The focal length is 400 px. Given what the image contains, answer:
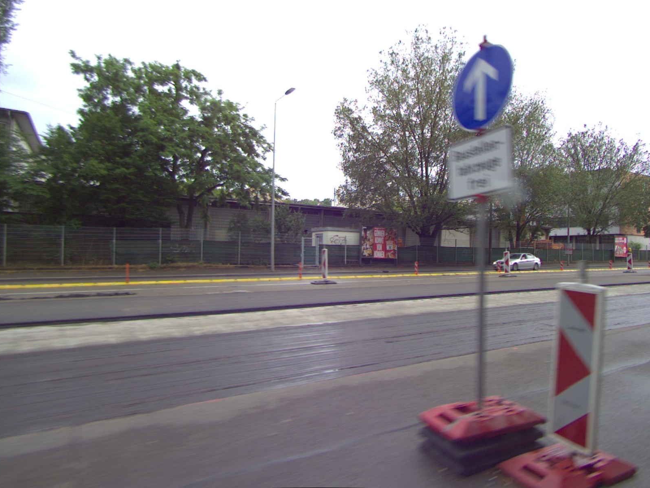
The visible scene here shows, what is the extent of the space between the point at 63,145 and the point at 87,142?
5.64ft

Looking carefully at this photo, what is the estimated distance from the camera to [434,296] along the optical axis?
11.5 meters

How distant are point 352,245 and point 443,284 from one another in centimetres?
1865

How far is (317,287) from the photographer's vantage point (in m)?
11.7

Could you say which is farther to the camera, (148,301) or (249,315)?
(148,301)

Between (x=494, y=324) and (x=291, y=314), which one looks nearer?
(x=494, y=324)

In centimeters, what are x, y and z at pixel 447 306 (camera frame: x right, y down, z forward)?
(300, 147, 977)

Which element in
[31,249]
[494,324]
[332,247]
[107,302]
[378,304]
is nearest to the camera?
[494,324]

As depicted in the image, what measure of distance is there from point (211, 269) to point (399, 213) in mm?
18480

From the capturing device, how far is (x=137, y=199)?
2662 centimetres

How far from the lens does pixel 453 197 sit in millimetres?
3133

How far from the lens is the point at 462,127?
3.08 meters

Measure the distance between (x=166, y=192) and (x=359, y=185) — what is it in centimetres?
1727

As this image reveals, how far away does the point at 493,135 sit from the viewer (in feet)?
9.18

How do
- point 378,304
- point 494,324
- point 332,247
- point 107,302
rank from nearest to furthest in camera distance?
point 494,324 → point 107,302 → point 378,304 → point 332,247

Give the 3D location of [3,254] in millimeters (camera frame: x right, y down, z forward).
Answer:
(-16762, 542, 20750)

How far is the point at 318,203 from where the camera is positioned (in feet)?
139

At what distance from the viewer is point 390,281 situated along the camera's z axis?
13987 mm

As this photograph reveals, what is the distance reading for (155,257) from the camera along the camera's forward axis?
79.9ft

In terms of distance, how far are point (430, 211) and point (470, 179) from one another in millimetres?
35687

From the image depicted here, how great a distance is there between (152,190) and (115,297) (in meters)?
17.9

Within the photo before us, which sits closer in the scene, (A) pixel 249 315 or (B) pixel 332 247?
(A) pixel 249 315

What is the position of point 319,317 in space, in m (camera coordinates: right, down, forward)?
(-0.10, 1.44, 8.18)
